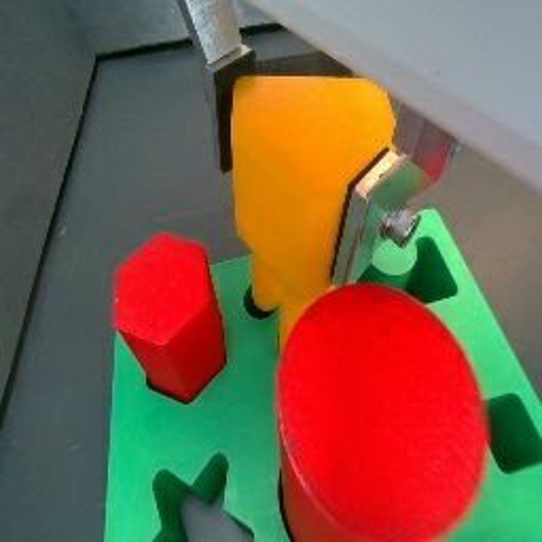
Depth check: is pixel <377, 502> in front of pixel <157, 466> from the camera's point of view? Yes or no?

Yes.

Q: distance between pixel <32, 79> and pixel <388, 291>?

Around 16.9in.

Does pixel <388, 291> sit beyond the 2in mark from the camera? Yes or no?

Yes.

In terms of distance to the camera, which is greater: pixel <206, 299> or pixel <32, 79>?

Pixel <32, 79>.

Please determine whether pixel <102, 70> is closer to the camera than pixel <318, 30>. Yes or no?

No.

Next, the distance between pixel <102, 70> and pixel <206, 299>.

Around 16.4in.

